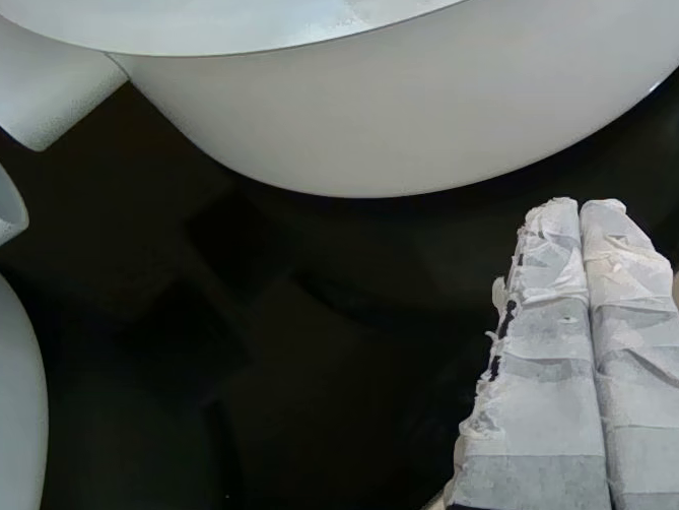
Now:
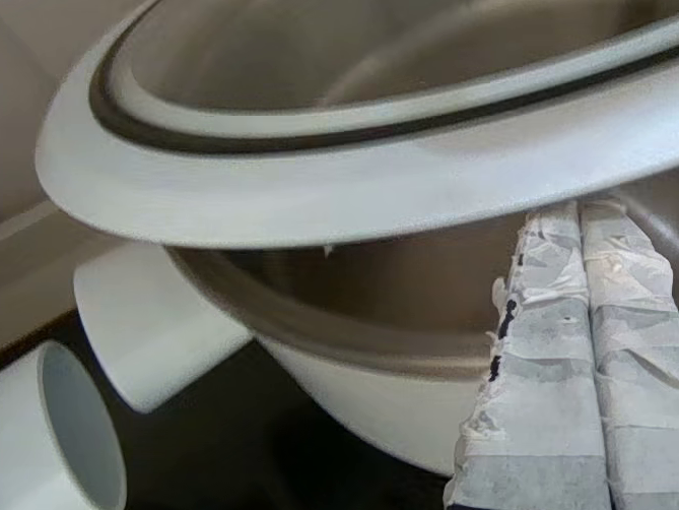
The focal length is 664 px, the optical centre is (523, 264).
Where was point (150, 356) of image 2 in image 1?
[33, 98]
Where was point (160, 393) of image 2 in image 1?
[51, 130]
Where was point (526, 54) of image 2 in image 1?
out of view
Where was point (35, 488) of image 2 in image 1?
out of view
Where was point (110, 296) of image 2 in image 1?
out of view
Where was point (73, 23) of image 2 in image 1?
out of view
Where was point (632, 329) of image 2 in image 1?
on the gripper
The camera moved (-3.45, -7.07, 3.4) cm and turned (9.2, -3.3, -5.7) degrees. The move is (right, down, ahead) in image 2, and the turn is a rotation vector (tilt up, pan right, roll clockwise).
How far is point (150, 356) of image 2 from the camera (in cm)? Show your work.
Same point in image 1: (33, 98)
Lens distortion: small
Without the rotation = (33, 98) rotated by (-9.2, 3.3, 5.7) degrees = (116, 169)
Disparity in y = 169 - 356 = -187 px
Pixels from centre = 169 - 264 = -95 px
Depth = (focal length * move down - pixels from centre * move ahead) / disparity = (664 * (-7.07) - (-95) * 3.4) / (-187) = (-4694.48 - (-323)) / (-187) = -4371.48 / (-187) = 23.4 cm
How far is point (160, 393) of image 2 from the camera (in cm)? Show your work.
Same point in image 1: (51, 130)
Lens distortion: small
Without the rotation = (51, 130) rotated by (-9.2, 3.3, 5.7) degrees = (126, 200)
Disparity in y = 200 - 393 = -193 px
Pixels from centre = 200 - 264 = -64 px
Depth = (focal length * move down - pixels from centre * move ahead) / disparity = (664 * (-7.07) - (-64) * 3.4) / (-193) = (-4694.48 - (-217.6)) / (-193) = -4476.88 / (-193) = 23.2 cm
